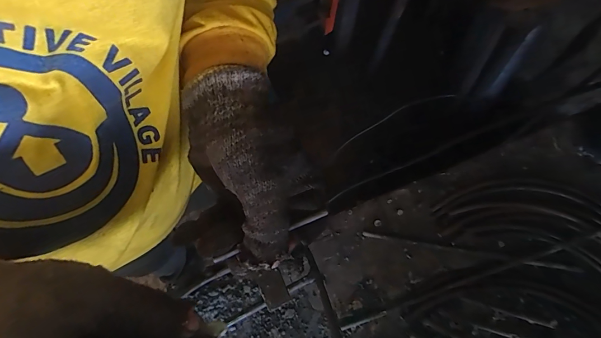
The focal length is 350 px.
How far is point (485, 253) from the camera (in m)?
0.316
